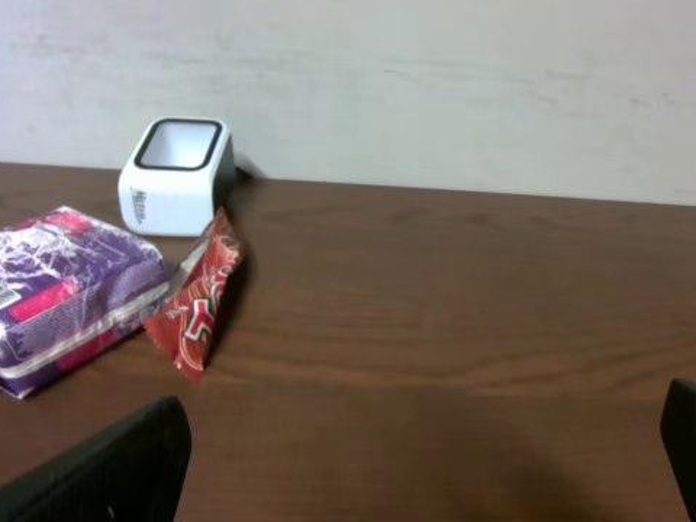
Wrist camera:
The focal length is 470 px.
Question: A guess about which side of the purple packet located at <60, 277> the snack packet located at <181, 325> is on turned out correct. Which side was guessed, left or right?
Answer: Right.

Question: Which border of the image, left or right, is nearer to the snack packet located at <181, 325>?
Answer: Left.

